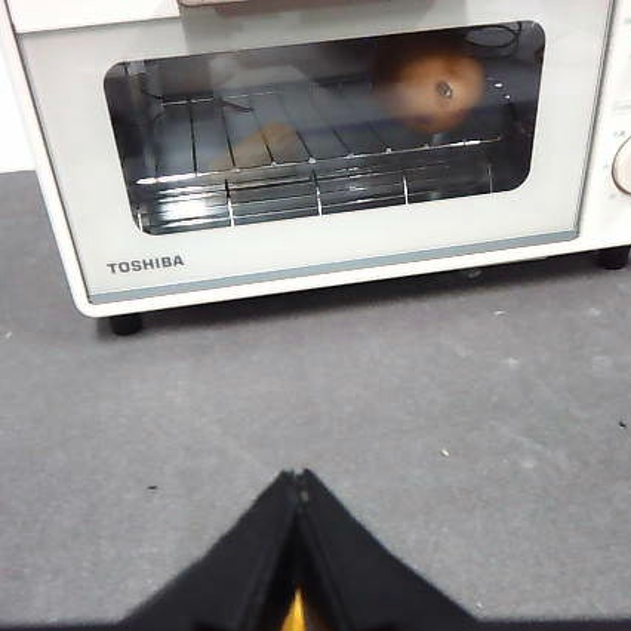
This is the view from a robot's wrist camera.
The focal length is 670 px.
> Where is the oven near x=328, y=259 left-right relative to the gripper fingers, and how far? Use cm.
1.8 cm right.
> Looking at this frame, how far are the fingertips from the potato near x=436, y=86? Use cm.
About 29.0 cm.
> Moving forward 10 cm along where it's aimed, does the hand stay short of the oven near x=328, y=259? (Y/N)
Y.
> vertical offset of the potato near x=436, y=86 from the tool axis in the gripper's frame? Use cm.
7.9 cm up.
